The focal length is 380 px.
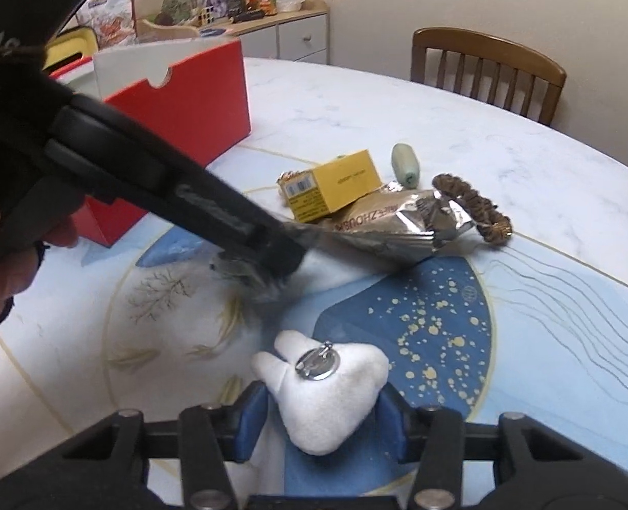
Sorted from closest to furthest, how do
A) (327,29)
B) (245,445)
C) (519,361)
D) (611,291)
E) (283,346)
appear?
1. (245,445)
2. (283,346)
3. (519,361)
4. (611,291)
5. (327,29)

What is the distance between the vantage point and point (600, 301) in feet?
0.737

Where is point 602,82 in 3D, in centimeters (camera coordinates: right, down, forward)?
(83.3, -54.9, 79.7)

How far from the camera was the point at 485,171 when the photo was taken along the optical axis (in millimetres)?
347

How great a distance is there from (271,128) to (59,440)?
365 mm

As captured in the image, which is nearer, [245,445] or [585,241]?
[245,445]

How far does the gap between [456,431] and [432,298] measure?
0.160m

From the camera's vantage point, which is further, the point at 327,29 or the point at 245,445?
the point at 327,29

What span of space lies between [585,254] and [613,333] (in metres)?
0.082

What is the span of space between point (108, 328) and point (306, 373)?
0.155m

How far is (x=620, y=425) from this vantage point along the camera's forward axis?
155 mm

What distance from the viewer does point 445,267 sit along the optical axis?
0.250 meters

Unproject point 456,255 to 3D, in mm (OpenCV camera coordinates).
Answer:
(101, -1, 259)

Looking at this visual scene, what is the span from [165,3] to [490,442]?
3.834ft

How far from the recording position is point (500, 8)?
847 millimetres

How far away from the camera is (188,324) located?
0.220 m

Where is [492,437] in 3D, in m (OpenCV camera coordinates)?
(0.046, 0.046, 0.082)

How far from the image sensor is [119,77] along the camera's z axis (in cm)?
43.6

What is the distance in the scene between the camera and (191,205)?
109 millimetres

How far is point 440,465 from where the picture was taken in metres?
0.064

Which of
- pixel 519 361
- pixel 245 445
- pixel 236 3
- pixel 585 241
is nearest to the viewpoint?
pixel 245 445

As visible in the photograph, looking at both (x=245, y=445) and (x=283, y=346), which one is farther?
(x=283, y=346)

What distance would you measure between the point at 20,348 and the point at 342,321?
0.228 m
